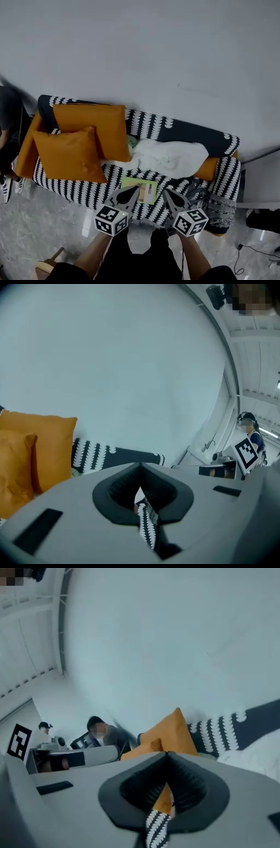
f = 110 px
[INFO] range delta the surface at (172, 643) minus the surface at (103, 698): -1071 millimetres
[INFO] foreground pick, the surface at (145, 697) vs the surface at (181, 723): the surface at (181, 723)
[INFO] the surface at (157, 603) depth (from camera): 363 millimetres
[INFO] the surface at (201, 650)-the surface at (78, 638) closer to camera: the surface at (201, 650)
